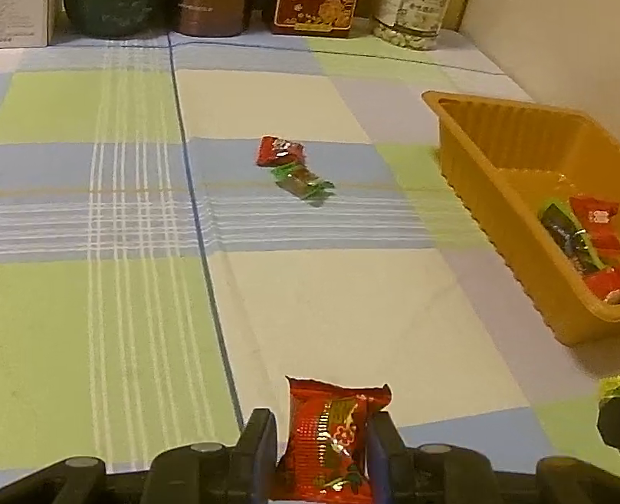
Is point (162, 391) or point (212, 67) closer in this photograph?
point (162, 391)

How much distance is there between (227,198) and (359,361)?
0.550ft

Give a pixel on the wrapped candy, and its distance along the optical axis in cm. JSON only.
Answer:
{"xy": [328, 441], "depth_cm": 14.2}

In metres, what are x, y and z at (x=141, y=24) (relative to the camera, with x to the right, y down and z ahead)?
(-0.200, -0.271, 0.624)

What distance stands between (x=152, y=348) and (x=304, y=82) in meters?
0.386

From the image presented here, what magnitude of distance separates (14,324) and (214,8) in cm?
47.9

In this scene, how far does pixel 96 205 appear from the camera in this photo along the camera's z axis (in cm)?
39.4

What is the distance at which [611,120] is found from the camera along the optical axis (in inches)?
23.09

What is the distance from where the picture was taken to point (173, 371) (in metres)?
0.303

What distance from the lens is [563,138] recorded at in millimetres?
541

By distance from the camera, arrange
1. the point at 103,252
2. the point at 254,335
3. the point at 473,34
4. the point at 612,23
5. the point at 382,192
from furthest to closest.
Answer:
the point at 473,34 > the point at 612,23 > the point at 382,192 > the point at 103,252 > the point at 254,335

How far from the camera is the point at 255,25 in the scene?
27.94 inches

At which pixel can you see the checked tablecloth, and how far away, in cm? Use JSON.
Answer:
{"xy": [71, 298], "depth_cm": 32.6}

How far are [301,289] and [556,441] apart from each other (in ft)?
0.612

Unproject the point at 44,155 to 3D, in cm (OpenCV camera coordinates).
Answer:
(-21.6, -8.0, 42.7)

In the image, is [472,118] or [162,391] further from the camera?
[472,118]

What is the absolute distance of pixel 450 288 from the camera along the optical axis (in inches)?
15.48

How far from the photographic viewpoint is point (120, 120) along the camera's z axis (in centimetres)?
48.7

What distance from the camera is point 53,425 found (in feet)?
0.855
